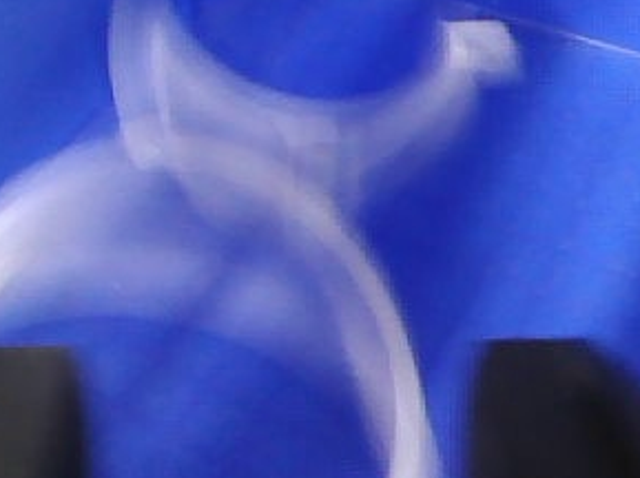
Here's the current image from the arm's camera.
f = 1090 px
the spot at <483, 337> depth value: 361mm
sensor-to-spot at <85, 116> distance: 421mm
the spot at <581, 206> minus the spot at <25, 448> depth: 304mm
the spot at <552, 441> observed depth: 95mm
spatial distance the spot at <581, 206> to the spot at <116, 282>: 165mm
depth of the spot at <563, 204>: 396mm
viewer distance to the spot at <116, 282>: 370mm
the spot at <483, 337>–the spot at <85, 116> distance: 175mm
